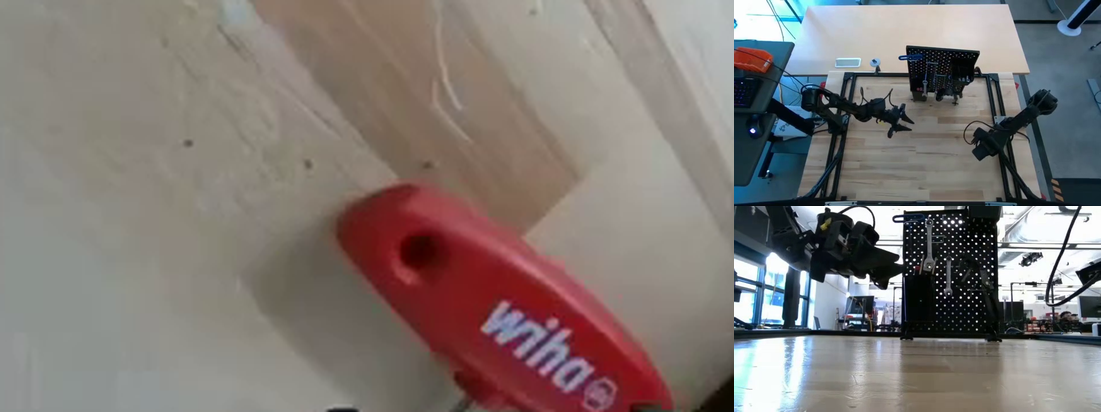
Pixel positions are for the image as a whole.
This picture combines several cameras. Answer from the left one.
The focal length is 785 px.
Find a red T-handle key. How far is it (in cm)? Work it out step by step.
Location: (506, 328)
Edge pixels: (450, 366), (552, 264)
Span in pixels = sqrt((552 - 450)^2 + (366 - 264)^2) = 144 px
Actual span ≈ 2.4 cm
Distance = focal length * actual span / span in pixels = 785 * 2.4 / 144 = 13.1 cm
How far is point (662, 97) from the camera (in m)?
0.142
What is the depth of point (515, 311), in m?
0.128
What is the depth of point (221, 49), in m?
0.112
